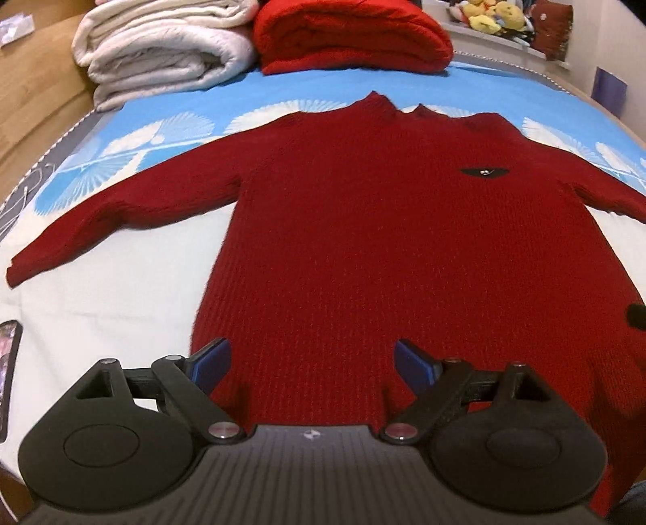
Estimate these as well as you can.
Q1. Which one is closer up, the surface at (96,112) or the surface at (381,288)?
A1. the surface at (381,288)

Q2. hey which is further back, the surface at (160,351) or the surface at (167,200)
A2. the surface at (167,200)

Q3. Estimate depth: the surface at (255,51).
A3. 70.0 cm

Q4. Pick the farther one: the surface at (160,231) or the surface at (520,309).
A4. the surface at (160,231)

